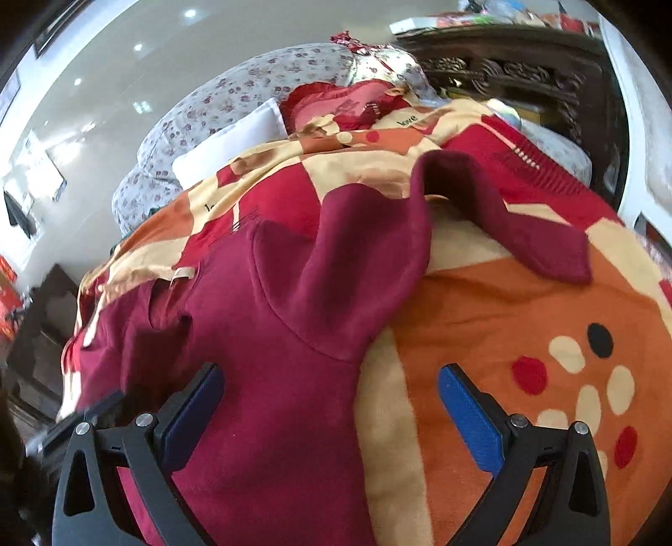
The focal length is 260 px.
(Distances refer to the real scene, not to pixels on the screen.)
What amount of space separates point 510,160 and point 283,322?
40.7cm

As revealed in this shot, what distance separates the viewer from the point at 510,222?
0.175m

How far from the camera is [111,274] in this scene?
16.53 inches

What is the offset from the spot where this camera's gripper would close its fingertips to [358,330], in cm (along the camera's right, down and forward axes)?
(1.7, -1.1, 3.2)

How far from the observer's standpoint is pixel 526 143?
0.284 m

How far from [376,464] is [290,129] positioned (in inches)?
32.61

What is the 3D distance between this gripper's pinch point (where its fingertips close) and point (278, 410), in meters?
0.062

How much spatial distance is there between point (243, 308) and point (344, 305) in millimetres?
81

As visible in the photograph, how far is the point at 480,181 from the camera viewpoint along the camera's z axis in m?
0.177

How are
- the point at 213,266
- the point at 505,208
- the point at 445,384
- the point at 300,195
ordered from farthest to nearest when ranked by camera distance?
the point at 300,195
the point at 213,266
the point at 505,208
the point at 445,384

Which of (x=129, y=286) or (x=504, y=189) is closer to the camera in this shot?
(x=504, y=189)

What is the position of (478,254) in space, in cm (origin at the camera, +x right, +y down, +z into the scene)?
(12.5, -3.0, 19.2)

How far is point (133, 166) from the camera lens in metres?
0.881

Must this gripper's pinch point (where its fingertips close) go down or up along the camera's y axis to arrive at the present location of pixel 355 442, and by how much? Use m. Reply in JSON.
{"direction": "down", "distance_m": 0.057}

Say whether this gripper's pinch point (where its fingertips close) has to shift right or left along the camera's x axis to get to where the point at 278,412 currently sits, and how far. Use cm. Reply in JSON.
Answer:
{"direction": "left", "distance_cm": 3.6}

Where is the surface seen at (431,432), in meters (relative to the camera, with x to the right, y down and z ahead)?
(0.064, 0.090, 0.136)

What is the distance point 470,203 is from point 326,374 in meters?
0.192

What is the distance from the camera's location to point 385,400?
0.496 ft

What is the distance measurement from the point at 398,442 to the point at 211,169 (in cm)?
79.8

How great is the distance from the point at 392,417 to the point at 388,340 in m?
0.052

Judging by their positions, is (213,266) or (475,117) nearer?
(213,266)

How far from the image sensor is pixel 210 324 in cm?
20.5

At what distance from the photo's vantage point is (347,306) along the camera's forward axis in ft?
0.577

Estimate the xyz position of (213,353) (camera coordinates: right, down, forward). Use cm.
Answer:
(-9.4, 5.1, 18.8)

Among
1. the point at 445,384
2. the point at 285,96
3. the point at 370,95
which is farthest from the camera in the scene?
the point at 285,96

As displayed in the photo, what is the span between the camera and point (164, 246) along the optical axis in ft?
1.389
